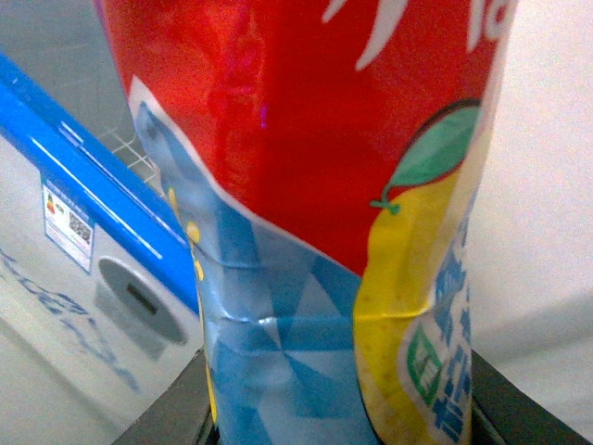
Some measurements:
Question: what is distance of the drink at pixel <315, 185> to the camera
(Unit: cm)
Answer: About 5.2 cm.

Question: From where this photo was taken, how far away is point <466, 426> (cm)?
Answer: Close to 6.7 cm.

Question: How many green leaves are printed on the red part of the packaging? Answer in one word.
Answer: One

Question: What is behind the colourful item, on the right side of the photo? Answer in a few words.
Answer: A plain, pale surface

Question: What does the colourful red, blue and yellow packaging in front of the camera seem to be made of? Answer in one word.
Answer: Plastic

